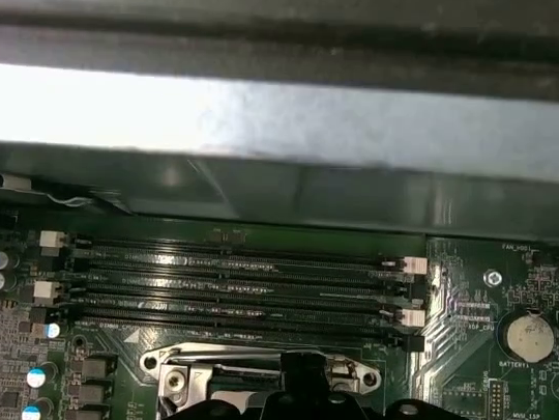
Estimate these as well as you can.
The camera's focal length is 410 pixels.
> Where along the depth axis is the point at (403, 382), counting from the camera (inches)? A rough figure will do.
About 7 inches.
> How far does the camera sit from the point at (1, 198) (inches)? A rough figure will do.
About 7 inches.
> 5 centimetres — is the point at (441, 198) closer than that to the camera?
Nope.
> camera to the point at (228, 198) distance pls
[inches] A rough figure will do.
About 5 inches.
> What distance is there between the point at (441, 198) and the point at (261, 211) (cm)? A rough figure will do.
About 7 centimetres.
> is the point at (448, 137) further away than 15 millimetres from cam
Yep.
